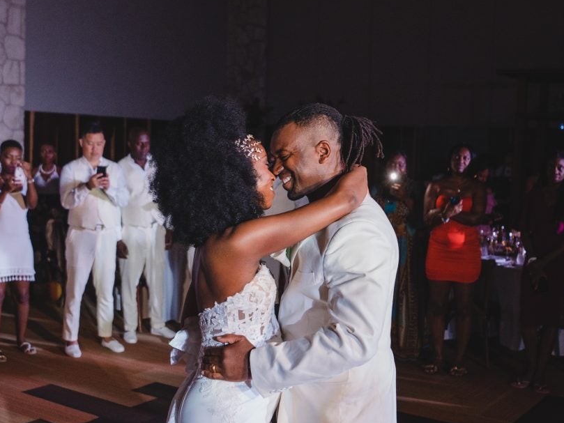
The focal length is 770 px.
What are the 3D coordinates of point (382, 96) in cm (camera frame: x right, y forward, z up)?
(141, 1083, 162)

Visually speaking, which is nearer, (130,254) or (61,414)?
(61,414)

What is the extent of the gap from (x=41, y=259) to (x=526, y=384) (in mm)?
4757

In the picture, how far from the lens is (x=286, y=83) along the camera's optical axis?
11719 mm

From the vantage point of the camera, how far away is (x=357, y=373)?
203cm

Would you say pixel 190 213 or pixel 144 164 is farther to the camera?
pixel 144 164

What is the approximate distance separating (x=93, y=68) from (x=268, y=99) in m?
3.11

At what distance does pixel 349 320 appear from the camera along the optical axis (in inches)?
72.2

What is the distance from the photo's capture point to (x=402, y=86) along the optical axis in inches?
419

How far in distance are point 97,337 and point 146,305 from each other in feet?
2.47

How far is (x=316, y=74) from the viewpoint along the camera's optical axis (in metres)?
11.4

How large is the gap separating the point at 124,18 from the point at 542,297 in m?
6.97

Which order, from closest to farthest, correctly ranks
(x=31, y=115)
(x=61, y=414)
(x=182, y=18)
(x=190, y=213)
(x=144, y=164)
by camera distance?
(x=190, y=213) → (x=61, y=414) → (x=144, y=164) → (x=31, y=115) → (x=182, y=18)

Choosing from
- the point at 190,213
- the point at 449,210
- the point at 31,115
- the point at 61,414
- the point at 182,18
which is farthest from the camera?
the point at 182,18

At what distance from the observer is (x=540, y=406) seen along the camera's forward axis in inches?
190

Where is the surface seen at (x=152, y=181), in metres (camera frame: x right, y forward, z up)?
(-0.35, 2.05, 0.08)

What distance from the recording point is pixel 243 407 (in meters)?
1.94

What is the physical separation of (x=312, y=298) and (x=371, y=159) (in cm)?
808

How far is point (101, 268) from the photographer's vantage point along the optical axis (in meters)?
5.77

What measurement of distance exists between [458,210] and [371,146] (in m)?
3.12

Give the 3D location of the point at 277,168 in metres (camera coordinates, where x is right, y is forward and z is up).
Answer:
(-0.01, 2.10, 0.12)

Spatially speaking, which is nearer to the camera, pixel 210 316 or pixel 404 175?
pixel 210 316

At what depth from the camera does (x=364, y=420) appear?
204 centimetres
